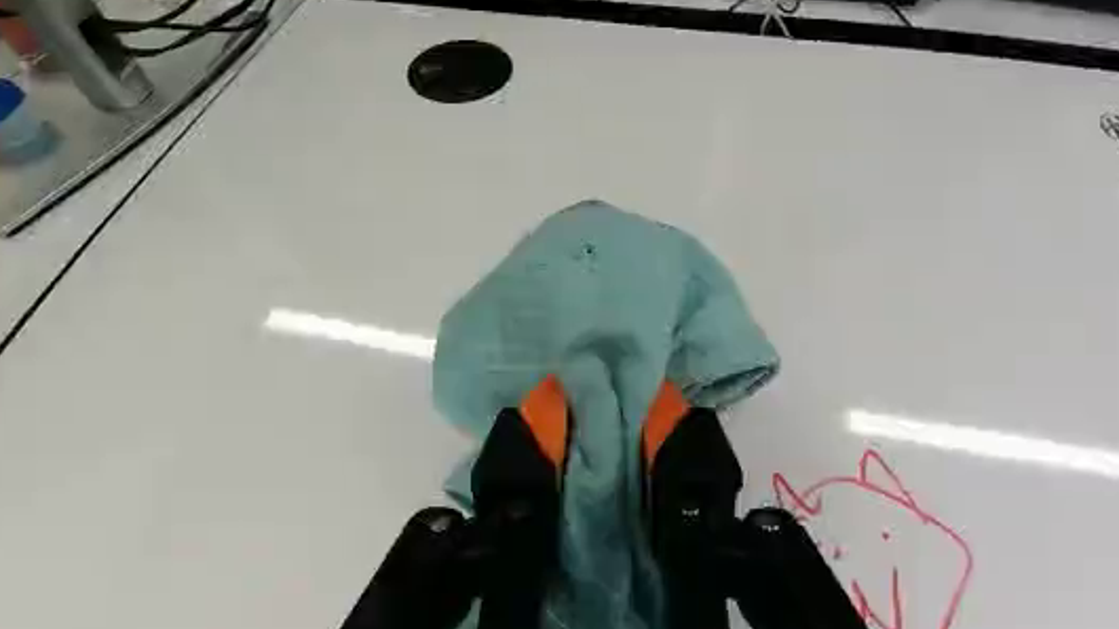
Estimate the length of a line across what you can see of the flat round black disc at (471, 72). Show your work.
Physical size: about 9.0 cm
Opposite edges: (406, 72), (511, 72)
Size in pixels = 511 - 406 = 105 px
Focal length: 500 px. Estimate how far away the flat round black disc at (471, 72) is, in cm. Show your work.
Depth = focal length * physical size / size in pixels = 500 * 9.0 / 105 = 42.9 cm
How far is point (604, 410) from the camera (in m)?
0.131
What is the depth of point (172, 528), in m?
0.235
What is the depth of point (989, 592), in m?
0.223
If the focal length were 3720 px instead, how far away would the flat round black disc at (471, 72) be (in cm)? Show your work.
Depth = focal length * physical size / size in pixels = 3720 * 9.0 / 105 = 318.9 cm
